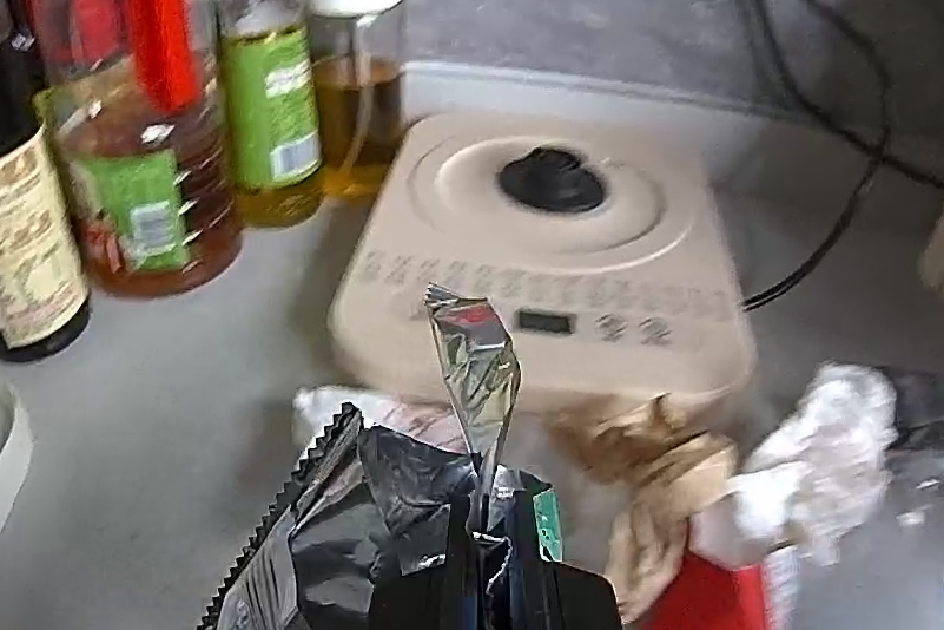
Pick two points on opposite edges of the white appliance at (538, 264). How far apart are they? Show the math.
True size ≈ 17.1 cm
Opposite edges: (358, 246), (738, 284)
Size in pixels = √((738 - 358)² + (284 - 246)²) = 382 px
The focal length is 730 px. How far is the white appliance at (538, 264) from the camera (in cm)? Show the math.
Distance = focal length × true size / size in pixels = 730 × 17.1 / 382 = 32.7 cm
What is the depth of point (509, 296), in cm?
29.7
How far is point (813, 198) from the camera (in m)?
0.434
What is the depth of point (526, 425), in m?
0.262
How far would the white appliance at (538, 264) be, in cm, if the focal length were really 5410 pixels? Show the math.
Distance = focal length × true size / size in pixels = 5410 × 17.1 / 382 = 242.2 cm
